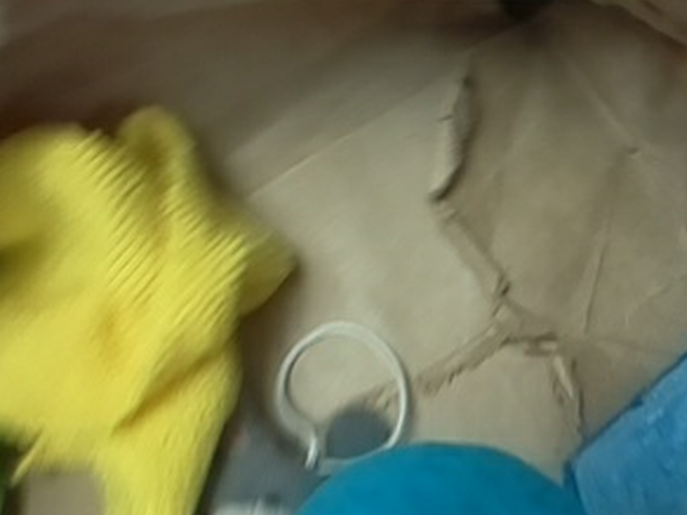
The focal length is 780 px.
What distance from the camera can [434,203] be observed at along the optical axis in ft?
0.641

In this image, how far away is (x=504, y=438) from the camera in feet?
0.614

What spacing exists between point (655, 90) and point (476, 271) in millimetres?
64

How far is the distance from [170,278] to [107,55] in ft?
0.191

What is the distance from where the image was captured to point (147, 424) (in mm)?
161

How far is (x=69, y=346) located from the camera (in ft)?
0.535

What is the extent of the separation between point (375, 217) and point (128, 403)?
0.076 meters

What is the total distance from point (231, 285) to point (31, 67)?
0.214 feet

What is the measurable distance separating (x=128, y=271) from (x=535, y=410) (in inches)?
3.95

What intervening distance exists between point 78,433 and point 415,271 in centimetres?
8.7

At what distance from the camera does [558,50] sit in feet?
0.648

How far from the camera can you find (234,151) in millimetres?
206

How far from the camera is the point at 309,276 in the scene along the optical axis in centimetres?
19.9

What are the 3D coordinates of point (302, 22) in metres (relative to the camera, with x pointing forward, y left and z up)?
(0.197, 0.010, 0.058)

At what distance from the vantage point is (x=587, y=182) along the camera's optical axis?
0.631 ft

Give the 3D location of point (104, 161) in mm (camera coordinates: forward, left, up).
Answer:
(161, 48, 19)

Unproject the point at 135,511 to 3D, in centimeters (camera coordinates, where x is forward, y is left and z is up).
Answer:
(15.6, 4.3, -5.1)

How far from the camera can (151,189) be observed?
0.553ft
